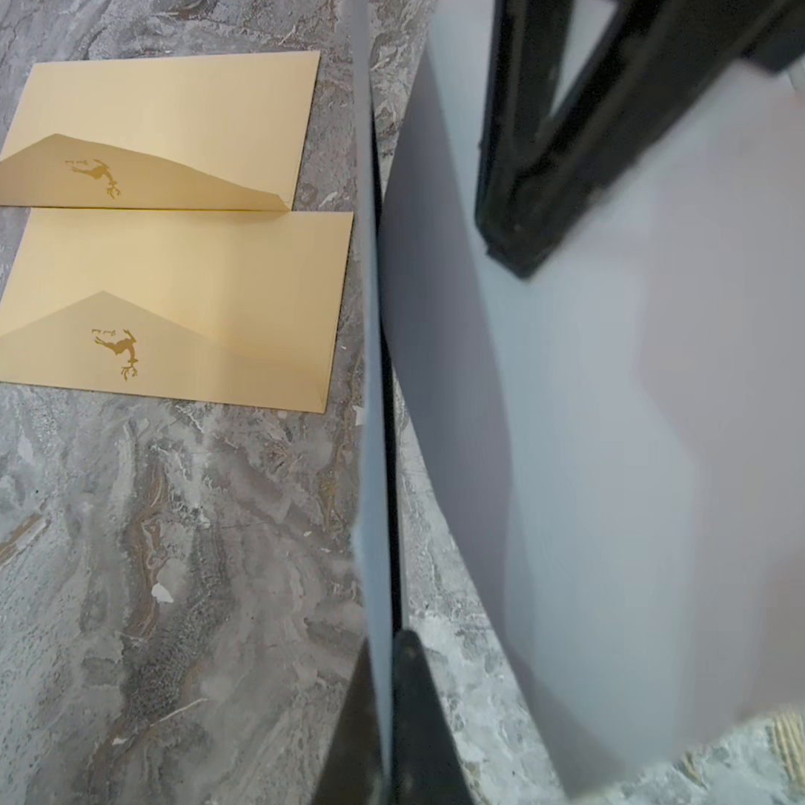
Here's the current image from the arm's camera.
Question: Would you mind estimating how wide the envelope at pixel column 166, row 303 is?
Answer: 107 millimeters.

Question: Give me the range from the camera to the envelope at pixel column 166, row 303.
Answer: 287 millimeters.

